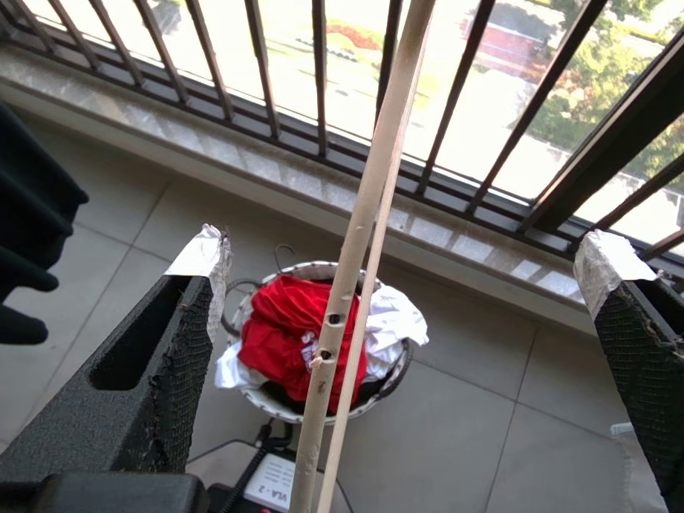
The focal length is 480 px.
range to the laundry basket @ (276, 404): 104 centimeters
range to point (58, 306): 143 centimeters
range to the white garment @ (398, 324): 102 centimeters
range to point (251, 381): 103 centimeters
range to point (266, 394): 107 centimeters
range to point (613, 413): 129 centimeters
